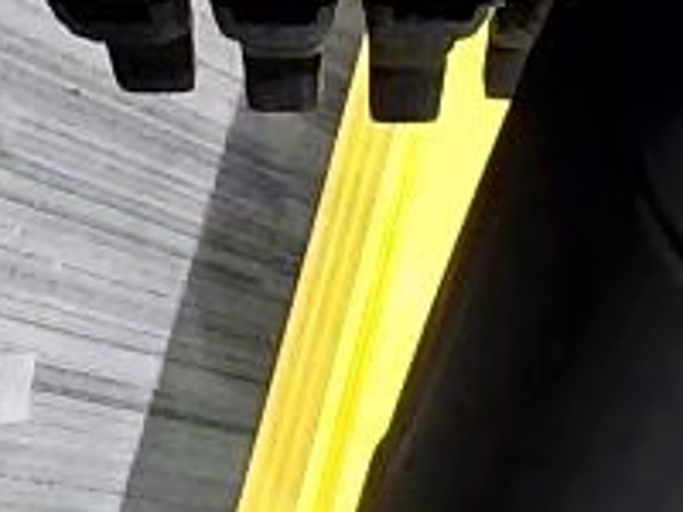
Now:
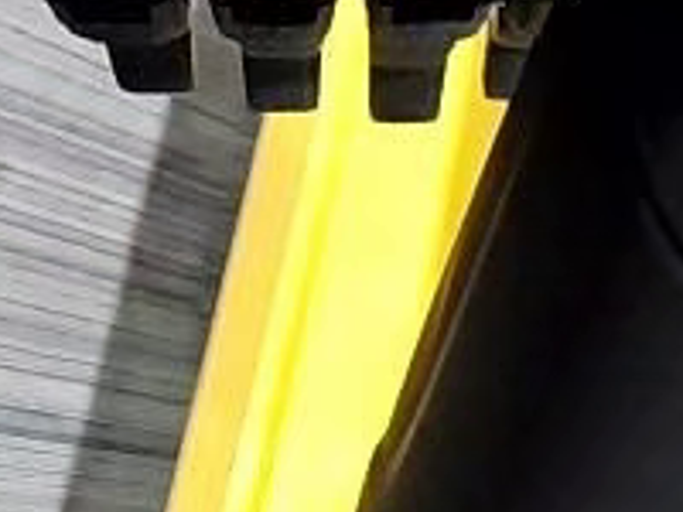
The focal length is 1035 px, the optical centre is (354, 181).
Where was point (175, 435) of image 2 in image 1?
[245, 411]
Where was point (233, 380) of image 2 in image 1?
[308, 358]
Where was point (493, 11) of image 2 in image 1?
on the gripper
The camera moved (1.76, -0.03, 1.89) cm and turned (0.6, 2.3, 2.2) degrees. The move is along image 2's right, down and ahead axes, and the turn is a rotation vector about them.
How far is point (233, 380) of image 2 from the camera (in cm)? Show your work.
Same point in image 1: (308, 358)
Lens distortion: small
With the camera's turn undone = (308, 358) rotated by (-0.6, -2.3, -2.2) degrees = (273, 372)
Disparity in x = 273 - 233 = 40 px
Pixels from centre = 273 - 354 = -81 px
Depth = (focal length * move right - pixels from centre * move ahead) / disparity = (1035 * 1.76 - (-81) * 1.89) / 40 = (1821.6 - (-153.09)) / 40 = 1974.69 / 40 = 49.4 cm
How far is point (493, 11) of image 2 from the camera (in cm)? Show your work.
Same point in image 1: it moves with the camera, so can't triangulate
Depth ~ 15.2 cm
